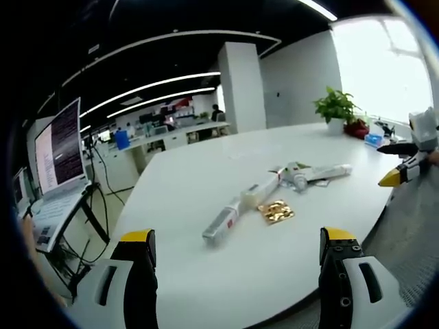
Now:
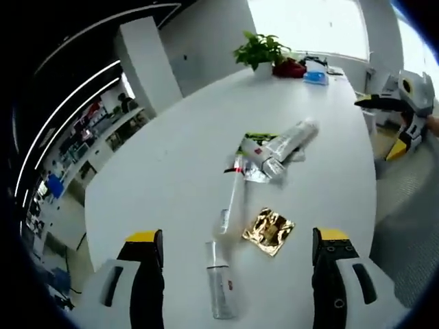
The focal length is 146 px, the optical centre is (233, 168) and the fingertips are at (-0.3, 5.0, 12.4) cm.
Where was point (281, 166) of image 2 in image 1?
[305, 182]
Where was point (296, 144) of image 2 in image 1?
[325, 176]
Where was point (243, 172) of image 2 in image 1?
[279, 178]
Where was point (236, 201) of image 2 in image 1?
[267, 189]
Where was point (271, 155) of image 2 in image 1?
[303, 173]
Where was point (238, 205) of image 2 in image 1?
[266, 192]
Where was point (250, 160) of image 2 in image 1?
[288, 177]
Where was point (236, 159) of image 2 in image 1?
[281, 170]
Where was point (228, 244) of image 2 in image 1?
[246, 208]
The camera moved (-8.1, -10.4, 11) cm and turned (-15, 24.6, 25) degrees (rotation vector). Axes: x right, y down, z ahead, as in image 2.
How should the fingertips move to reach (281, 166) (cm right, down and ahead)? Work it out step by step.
Match in image 1: (305, 182)
Lens distortion: too large to triangulate
Depth by eye ≈ 25.8 cm
Right of the camera ≈ 8.9 cm
Down from the camera ≈ -0.4 cm
From the fingertips = (right, down, depth) - fingertips = (8.9, -0.4, 25.8) - (-0.3, 5.0, 12.4) = (9.2, -5.4, 13.4) cm
Between the fingers? no
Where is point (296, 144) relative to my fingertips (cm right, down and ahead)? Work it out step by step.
Match in image 1: (325, 176)
Lens distortion: too large to triangulate
Depth by eye ≈ 29.8 cm
Right of the camera ≈ 14.0 cm
Down from the camera ≈ -5.4 cm
From the fingertips = (right, down, depth) - fingertips = (14.0, -5.4, 29.8) - (-0.3, 5.0, 12.4) = (14.3, -10.4, 17.4) cm
Between the fingers? no
